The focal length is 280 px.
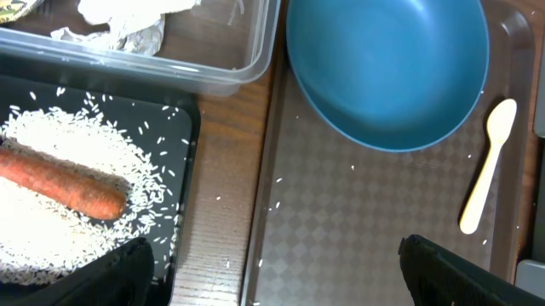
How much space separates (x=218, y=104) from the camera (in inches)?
10.31

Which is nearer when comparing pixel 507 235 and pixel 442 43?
pixel 442 43

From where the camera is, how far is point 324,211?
0.280 metres

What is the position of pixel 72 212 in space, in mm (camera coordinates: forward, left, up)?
(232, 171, -50)

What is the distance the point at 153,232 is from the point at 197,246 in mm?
42

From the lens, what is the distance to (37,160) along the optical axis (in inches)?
8.59

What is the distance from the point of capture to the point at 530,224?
1.084ft

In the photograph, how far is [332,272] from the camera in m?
0.281

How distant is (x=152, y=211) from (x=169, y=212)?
0.015 m

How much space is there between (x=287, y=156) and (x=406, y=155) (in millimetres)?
134

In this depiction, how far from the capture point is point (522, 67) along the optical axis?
0.325 meters

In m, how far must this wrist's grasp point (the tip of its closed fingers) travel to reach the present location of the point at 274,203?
0.175

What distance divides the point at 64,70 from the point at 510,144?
0.463m

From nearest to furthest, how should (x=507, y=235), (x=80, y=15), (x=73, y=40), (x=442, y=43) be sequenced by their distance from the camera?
1. (x=73, y=40)
2. (x=80, y=15)
3. (x=442, y=43)
4. (x=507, y=235)

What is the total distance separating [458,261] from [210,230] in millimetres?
220

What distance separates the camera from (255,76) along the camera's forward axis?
0.561 feet

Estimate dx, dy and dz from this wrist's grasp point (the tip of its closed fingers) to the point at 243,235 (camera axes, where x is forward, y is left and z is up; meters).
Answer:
(0.170, 0.028, -0.045)

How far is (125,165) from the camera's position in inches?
9.54

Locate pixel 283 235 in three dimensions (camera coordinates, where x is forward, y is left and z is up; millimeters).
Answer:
(271, -9, -80)

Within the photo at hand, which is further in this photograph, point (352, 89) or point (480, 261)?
point (480, 261)

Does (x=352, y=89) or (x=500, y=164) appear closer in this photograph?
(x=352, y=89)

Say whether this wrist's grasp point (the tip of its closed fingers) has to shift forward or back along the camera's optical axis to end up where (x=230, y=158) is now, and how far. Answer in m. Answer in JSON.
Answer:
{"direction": "forward", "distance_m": 0.168}

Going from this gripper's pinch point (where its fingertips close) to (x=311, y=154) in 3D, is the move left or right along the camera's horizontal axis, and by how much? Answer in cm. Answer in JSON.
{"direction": "right", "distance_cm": 3.8}

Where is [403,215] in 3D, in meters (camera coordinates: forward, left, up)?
(0.298, -0.139, -0.067)

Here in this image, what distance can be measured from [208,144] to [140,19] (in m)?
0.113

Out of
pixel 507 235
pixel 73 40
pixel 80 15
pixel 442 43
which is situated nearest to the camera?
pixel 73 40

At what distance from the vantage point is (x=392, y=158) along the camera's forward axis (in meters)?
0.296
